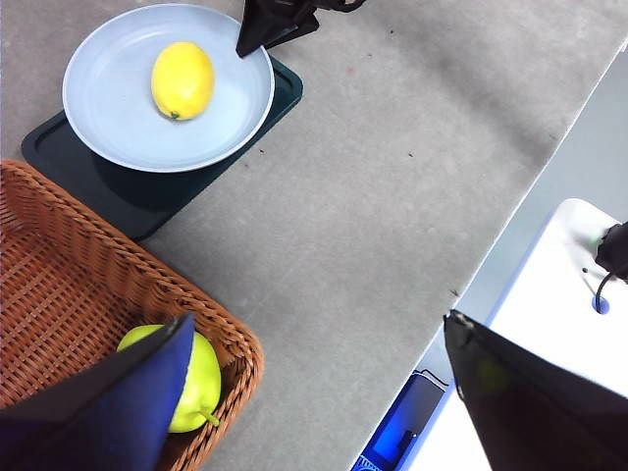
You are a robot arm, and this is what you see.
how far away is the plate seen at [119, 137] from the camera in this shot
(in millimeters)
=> about 446 millimeters
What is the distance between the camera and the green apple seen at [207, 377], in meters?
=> about 0.308 meters
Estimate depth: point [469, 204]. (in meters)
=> about 0.479 meters
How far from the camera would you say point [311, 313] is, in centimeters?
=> about 41.1 centimeters
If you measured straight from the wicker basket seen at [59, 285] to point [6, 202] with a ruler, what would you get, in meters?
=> about 0.084 meters
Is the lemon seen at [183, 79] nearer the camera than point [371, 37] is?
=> yes
